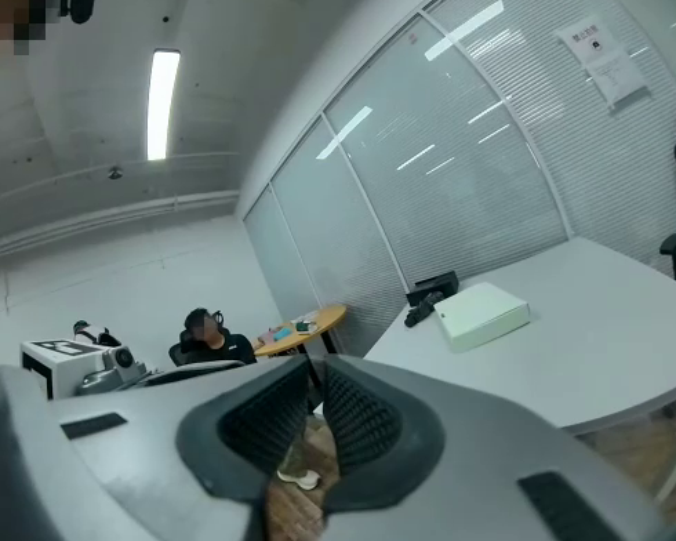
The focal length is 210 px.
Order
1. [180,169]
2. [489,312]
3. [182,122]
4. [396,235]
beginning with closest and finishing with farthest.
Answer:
1. [489,312]
2. [396,235]
3. [182,122]
4. [180,169]

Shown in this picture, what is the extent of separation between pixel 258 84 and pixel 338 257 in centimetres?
218.7

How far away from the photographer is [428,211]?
121.4cm

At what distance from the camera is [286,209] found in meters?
2.091

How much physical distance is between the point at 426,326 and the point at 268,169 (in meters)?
2.188

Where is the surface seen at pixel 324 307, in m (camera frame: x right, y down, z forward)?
(-0.135, 0.386, 2.173)

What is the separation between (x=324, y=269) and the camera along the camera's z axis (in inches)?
78.53

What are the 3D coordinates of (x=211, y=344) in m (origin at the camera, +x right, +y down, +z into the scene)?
(-0.879, 0.541, 1.296)

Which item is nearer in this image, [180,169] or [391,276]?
[391,276]

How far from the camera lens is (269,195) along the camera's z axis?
2.223m

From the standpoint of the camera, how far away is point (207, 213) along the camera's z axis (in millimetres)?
2621

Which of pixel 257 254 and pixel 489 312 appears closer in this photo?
pixel 489 312

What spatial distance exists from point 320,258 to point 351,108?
51.82 inches

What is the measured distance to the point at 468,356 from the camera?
19.62 inches

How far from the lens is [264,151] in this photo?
6.661 ft

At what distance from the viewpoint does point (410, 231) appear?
133.6cm

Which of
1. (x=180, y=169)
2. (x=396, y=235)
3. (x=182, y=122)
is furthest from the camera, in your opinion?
(x=180, y=169)

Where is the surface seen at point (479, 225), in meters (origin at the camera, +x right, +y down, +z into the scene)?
(0.800, -0.236, 1.042)

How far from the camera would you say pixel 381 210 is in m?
1.424

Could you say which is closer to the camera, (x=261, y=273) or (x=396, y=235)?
(x=396, y=235)

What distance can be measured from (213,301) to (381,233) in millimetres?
2261

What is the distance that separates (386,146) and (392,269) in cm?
86.1

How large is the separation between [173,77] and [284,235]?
5.924 ft
